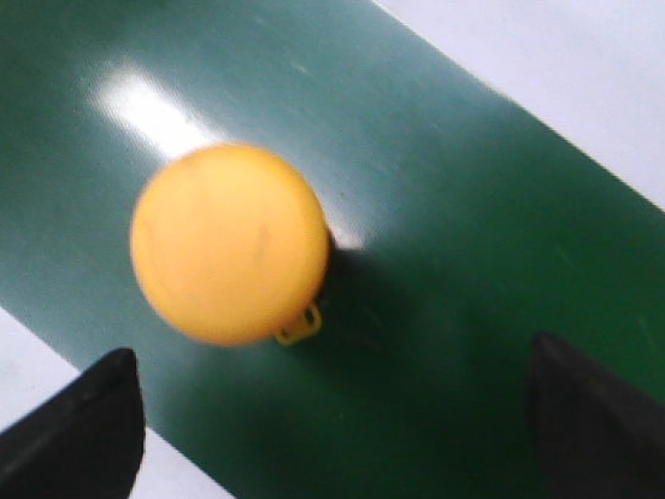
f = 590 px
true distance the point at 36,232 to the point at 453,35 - 18.4 centimetres
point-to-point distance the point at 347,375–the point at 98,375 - 9.4 centimetres
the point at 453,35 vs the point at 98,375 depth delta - 15.7 centimetres
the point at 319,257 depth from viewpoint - 11.1 centimetres
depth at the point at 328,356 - 18.3 centimetres
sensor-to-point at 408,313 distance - 18.3 centimetres
